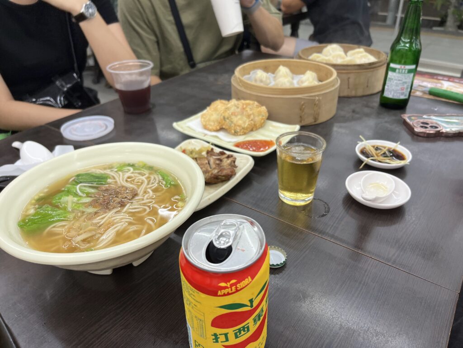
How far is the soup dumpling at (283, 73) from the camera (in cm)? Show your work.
Edge pixels: (274, 74), (292, 74)
Physical size ≈ 4.0 cm
Apparent size = 292 - 274 = 18 px
Focal length ≈ 360 px
Depth = focal length * physical size / apparent size = 360 * 4.0 / 18 = 80.0 cm
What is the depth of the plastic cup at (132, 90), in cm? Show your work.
Edge pixels: (131, 59), (131, 114)
Physical size ≈ 11.2 cm
Apparent size = 114 - 59 = 55 px
Depth = focal length * physical size / apparent size = 360 * 11.2 / 55 = 73.3 cm
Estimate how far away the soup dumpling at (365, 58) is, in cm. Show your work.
Edge pixels: (356, 63), (376, 59)
Physical size ≈ 4.8 cm
Apparent size = sqrt((376 - 356)^2 + (63 - 59)^2) = 20 px
Depth = focal length * physical size / apparent size = 360 * 4.8 / 20 = 86.4 cm
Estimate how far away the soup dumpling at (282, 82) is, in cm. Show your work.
Edge pixels: (273, 82), (293, 82)
Physical size ≈ 4.1 cm
Apparent size = 293 - 273 = 20 px
Depth = focal length * physical size / apparent size = 360 * 4.1 / 20 = 73.8 cm
